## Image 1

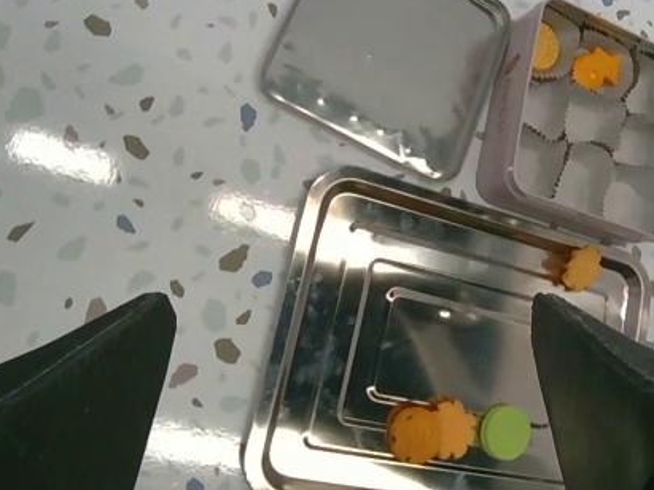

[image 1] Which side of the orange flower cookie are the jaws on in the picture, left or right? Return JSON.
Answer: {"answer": "left"}
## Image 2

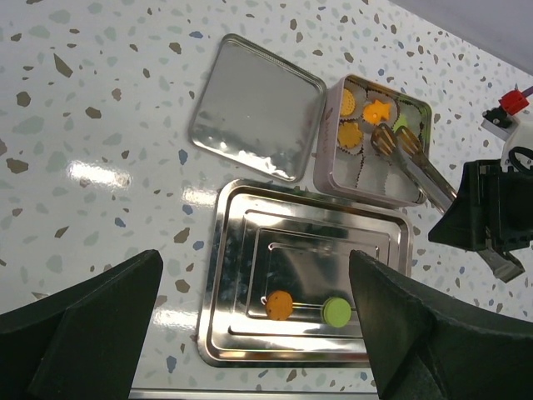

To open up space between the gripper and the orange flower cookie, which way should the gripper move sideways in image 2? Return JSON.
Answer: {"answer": "left"}
